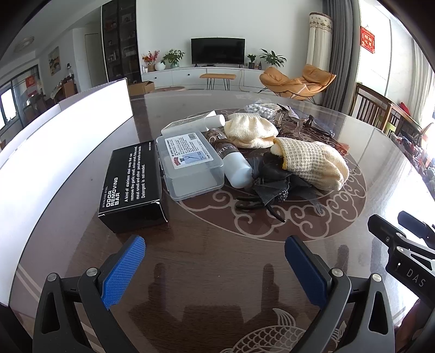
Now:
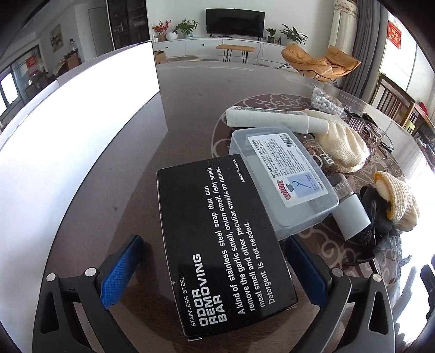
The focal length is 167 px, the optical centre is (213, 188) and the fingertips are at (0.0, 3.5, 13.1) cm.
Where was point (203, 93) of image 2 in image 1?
[161, 117]
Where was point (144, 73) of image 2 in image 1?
[117, 105]
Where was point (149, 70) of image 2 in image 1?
[123, 102]
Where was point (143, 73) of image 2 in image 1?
[116, 105]
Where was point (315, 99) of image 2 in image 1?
[248, 107]
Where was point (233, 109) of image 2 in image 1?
[169, 125]
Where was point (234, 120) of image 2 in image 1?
[162, 132]
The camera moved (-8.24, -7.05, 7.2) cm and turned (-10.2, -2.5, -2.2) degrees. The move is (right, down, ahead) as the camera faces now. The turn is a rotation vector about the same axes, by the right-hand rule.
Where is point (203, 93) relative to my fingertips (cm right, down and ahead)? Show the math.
In image 1: (161, 117)
Lens distortion: too large to triangulate
Depth by eye ≈ 23.5 cm
Right of the camera ≈ -1.5 cm
Down from the camera ≈ -15.1 cm
Offset = (right, down, depth) − fingertips = (-1.5, -15.1, 23.5) − (0.0, 3.5, 13.1) = (-1.5, -18.6, 10.4) cm
Between the fingers? no
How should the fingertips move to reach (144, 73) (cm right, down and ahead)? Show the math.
In image 1: (117, 105)
Lens distortion: too large to triangulate
Depth by eye ≈ 19.3 cm
Right of the camera ≈ -10.4 cm
Down from the camera ≈ -17.3 cm
Offset = (right, down, depth) − fingertips = (-10.4, -17.3, 19.3) − (0.0, 3.5, 13.1) = (-10.4, -20.8, 6.2) cm
Between the fingers? no
